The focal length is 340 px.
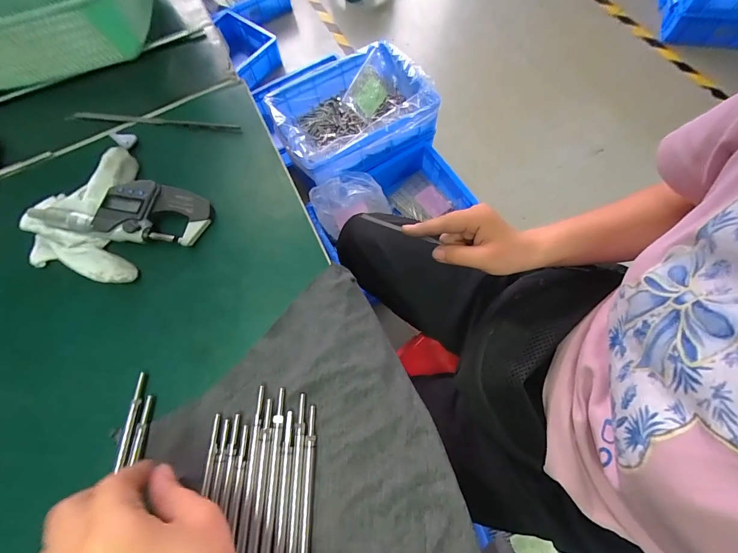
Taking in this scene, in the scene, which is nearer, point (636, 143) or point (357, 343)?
point (357, 343)

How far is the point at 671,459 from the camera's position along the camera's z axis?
0.602ft

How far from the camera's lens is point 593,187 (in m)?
1.43

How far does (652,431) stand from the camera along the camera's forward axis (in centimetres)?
19.8

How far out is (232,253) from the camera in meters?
0.30

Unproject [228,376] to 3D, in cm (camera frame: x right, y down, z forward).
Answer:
(-11.0, 7.8, 26.2)

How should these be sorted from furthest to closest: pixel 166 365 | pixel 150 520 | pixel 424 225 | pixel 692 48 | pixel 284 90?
1. pixel 692 48
2. pixel 284 90
3. pixel 424 225
4. pixel 166 365
5. pixel 150 520

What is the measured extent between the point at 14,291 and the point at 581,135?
165.6 centimetres

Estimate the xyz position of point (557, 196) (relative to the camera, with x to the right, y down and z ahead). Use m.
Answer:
(0.855, -0.361, 1.517)

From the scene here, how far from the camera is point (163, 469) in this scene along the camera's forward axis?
0.720 feet

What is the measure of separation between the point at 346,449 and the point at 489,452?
9.50 inches

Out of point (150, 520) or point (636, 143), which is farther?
point (636, 143)

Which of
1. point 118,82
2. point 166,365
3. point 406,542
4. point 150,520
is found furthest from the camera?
point 118,82

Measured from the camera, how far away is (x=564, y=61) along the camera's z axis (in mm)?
1290

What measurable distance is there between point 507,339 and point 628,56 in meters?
1.41

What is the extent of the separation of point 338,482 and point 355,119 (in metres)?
0.94

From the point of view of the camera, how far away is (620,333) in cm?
25.2

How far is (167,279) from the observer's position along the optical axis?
0.954 ft

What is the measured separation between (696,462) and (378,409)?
17.5 cm

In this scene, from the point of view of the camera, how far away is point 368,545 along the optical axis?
0.704 ft

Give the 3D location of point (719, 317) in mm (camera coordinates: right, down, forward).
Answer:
(191, 22, 182)

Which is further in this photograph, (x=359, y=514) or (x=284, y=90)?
(x=284, y=90)

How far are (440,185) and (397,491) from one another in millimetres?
858
